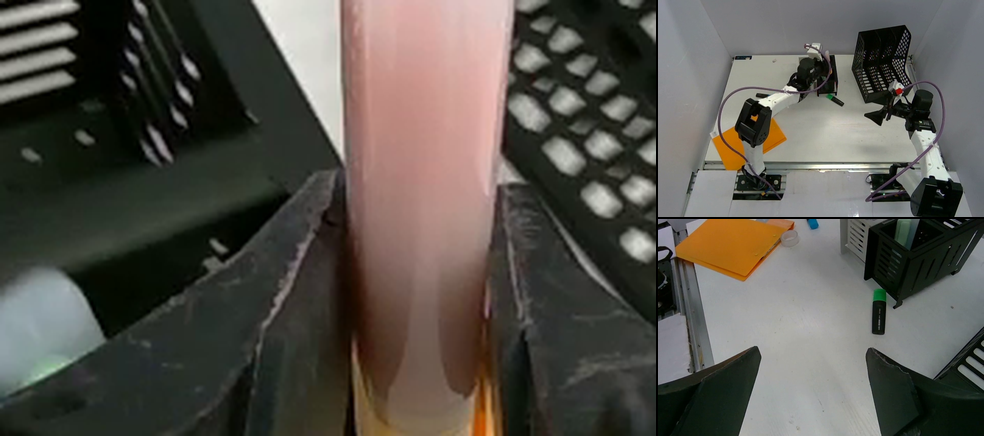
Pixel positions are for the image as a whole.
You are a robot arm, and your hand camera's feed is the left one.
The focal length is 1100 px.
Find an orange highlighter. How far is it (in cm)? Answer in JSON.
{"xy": [425, 101], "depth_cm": 10.4}
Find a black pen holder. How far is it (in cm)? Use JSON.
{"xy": [12, 32], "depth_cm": 30.0}
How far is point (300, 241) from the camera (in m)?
0.117
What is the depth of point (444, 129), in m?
0.106
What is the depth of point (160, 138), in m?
0.322
